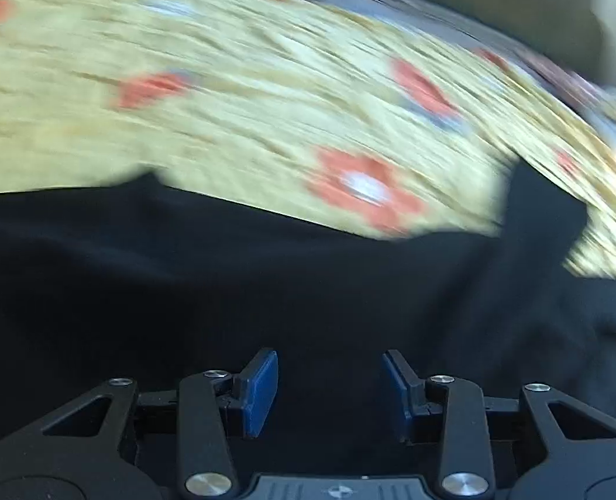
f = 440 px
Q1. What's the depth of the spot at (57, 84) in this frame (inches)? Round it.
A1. I'd say 12 inches.

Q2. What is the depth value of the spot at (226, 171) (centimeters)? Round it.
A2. It's roughly 30 centimeters from the lens.

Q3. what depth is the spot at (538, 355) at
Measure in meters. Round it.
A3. It's 0.26 meters away.

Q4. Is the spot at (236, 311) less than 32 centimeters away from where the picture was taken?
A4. yes

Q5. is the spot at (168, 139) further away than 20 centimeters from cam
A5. yes

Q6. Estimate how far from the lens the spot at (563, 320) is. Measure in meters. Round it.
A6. It's roughly 0.29 meters from the lens.

